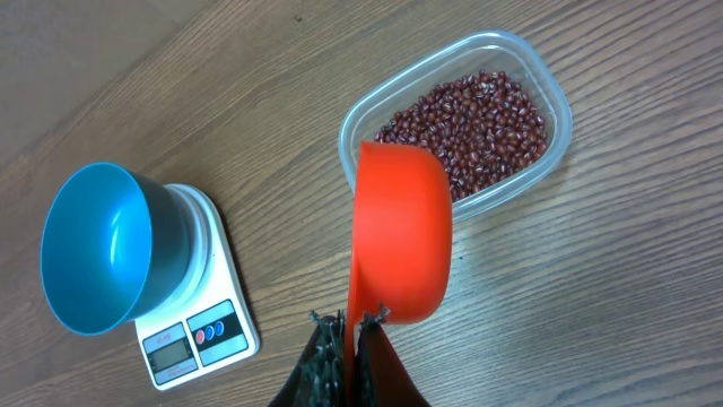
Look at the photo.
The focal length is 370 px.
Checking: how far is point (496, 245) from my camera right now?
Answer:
30.9 cm
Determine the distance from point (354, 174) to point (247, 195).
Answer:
17.8 cm
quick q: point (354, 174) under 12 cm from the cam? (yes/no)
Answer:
no
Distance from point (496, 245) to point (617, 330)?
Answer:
10.3 cm
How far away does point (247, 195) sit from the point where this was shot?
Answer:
41.6 cm
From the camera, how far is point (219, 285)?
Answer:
38.9 cm
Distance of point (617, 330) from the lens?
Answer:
26.9 cm
